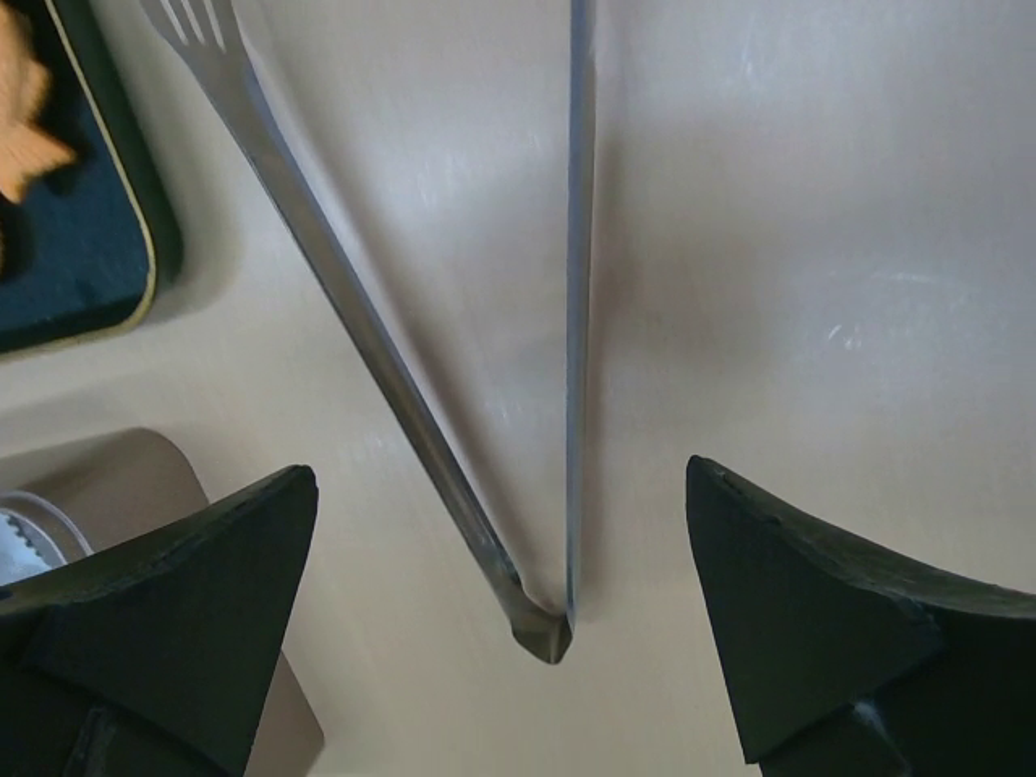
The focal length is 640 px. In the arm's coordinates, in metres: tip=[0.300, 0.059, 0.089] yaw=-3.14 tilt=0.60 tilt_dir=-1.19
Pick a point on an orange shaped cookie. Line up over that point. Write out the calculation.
Orange shaped cookie: at (29, 152)
Going straight down, the gripper lands at: (551, 393)
Gap right in the image ≈ -0.166 m
Gap up in the image ≈ 0.076 m
Image right, in the arm's axes = (cos(yaw), sin(yaw)) = (cos(-3.14), sin(-3.14)) = (-1.000, -0.002)
Image up, in the arm's axes = (-sin(yaw), cos(yaw)) = (0.002, -1.000)
Move = gap right · image right + gap up · image up = -0.166 · (-1.000, -0.002) + 0.076 · (0.002, -1.000) = (0.166, -0.076) m
New position = tip + move = (0.300, 0.059) + (0.166, -0.076) = (0.466, -0.017) m
Distance to move = √(0.166² + (-0.076)²) = 0.183 m
Already lined up (within 0.02 m)? 0.183 ≥ 0.02, so no
